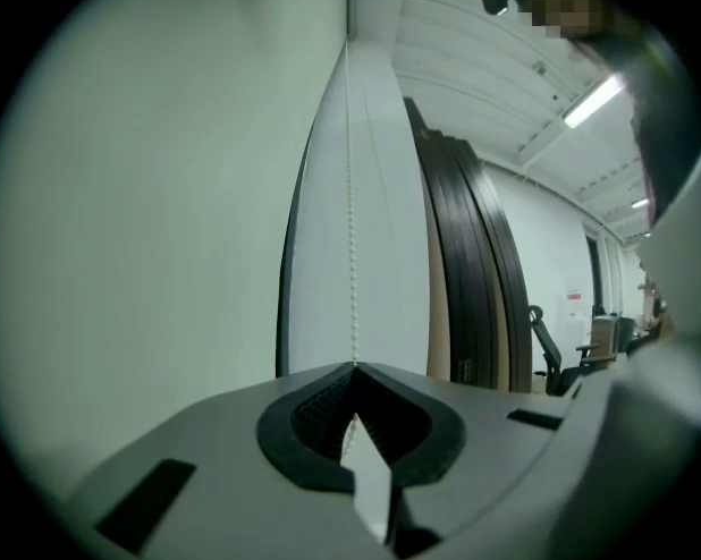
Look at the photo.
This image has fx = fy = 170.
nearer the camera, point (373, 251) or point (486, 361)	Point (373, 251).
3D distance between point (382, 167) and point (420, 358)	39.0cm.
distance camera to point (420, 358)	28.2cm.
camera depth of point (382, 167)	32.0cm.
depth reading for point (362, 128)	33.5cm.
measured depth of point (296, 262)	28.8cm.
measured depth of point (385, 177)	31.7cm.
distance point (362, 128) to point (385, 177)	16.5cm.
